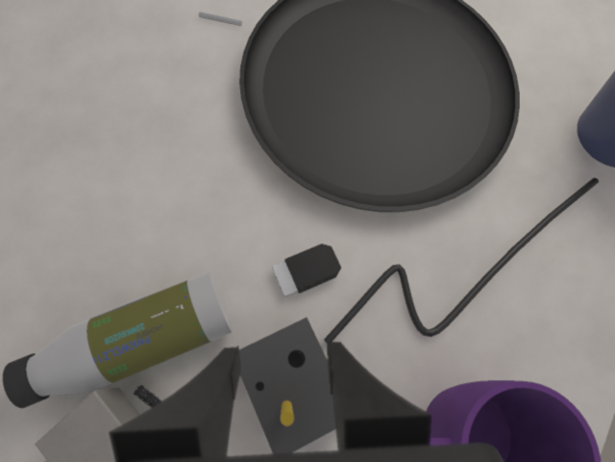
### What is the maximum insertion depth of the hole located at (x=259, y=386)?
roughly 0.8 centimeters

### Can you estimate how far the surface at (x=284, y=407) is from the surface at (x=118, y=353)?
roughly 11.4 centimeters

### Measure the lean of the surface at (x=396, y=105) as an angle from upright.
roughly 90°

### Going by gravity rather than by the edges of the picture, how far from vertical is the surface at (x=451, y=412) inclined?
roughly 2°

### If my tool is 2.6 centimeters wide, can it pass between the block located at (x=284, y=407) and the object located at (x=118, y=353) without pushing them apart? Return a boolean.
false

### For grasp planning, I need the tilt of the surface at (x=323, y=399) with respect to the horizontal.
roughly 0°

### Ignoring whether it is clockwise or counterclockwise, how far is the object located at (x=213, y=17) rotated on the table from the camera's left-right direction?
roughly 12°

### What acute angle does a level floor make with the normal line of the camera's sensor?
roughly 72°

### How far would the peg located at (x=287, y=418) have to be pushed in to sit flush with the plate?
roughly 6.4 centimeters

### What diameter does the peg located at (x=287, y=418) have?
roughly 0.6 centimeters

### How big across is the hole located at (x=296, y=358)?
roughly 1.1 centimeters

